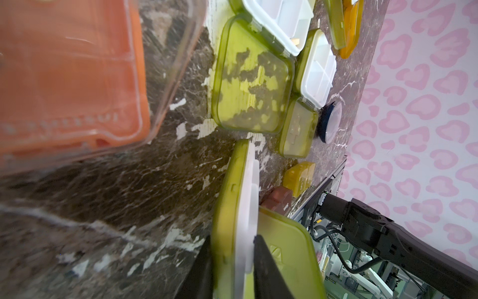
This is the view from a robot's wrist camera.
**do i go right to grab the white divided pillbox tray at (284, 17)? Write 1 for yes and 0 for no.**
1

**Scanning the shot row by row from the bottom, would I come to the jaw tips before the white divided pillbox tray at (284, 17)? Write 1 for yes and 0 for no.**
1.

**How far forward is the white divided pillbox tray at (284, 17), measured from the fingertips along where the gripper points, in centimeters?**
Looks like 8.3 centimeters.

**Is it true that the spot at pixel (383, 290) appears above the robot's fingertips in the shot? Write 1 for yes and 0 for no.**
0.

